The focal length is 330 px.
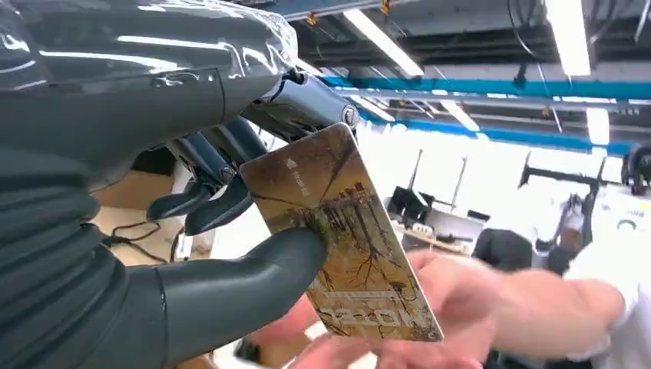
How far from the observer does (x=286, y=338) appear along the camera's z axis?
26.4cm

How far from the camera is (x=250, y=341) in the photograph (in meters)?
0.277
